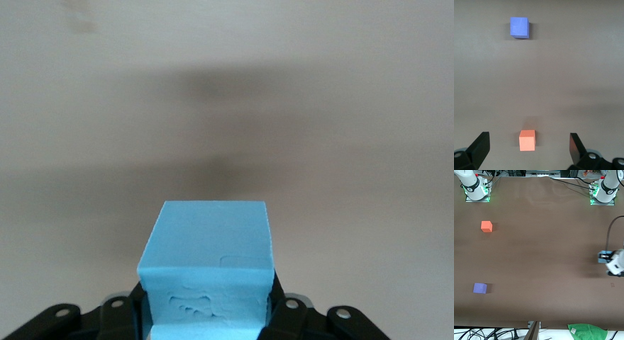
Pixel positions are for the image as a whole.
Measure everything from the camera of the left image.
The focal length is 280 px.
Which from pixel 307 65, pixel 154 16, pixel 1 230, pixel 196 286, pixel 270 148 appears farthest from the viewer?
pixel 1 230

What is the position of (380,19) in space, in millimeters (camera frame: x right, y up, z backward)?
(139, 141, -251)

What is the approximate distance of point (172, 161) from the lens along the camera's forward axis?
0.307m

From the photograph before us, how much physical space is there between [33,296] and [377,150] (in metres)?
0.504

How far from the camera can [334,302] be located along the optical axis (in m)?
0.425

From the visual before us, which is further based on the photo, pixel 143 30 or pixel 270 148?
pixel 270 148

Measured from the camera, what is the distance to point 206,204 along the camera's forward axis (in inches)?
6.30

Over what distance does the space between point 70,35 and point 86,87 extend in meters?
0.046

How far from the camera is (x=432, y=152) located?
1.037 ft

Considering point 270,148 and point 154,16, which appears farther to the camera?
point 270,148

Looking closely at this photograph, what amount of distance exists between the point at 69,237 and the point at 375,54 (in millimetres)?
408

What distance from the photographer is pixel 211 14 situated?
9.59 inches

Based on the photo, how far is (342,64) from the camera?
267 mm

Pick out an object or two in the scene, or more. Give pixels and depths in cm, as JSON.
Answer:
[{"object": "block", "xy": [206, 251], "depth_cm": 12.5}]

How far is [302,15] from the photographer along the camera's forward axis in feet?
0.808

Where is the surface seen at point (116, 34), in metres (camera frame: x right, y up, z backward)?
(-0.103, 0.126, -0.248)

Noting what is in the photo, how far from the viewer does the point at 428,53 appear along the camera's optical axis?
26.6 cm

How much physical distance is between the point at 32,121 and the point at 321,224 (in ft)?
1.159
